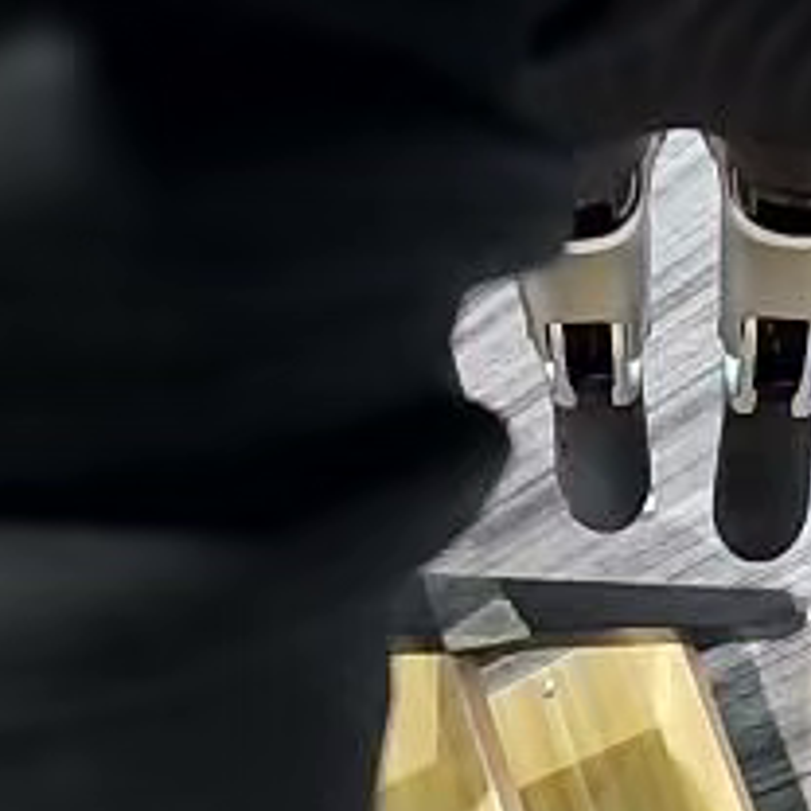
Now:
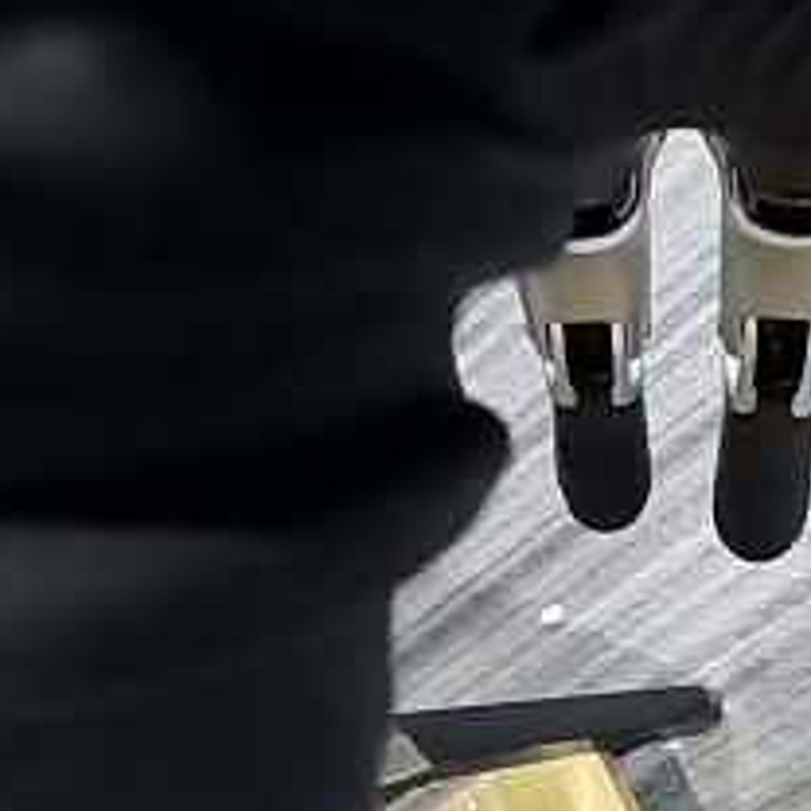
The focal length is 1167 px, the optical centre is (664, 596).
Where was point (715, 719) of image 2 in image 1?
[798, 626]
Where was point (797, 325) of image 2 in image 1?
on the gripper
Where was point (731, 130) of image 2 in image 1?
on the gripper
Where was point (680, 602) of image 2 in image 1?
hidden
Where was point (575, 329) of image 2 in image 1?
on the gripper
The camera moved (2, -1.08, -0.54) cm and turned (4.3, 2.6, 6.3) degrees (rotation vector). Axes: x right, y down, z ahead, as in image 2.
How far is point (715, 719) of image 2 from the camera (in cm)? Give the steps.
In image 1: (798, 626)
Lens distortion: small
Without the rotation = (798, 626) rotated by (-4.3, -2.6, -6.3) degrees = (752, 701)
Parallax in x = 752 - 715 = 37 px
Pixels from centre = 752 - 664 = 88 px
Depth = (focal length × move right - pixels from centre × move ahead) / parallax = (1167 × 2 - 88 × (-0.54)) / 37 = (2334 - (-47.52)) / 37 = 2381.52 / 37 = 64.4 cm
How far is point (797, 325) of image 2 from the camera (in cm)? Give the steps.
In image 1: it moves with the camera, so can't triangulate
Estimated depth ≈ 15.1 cm
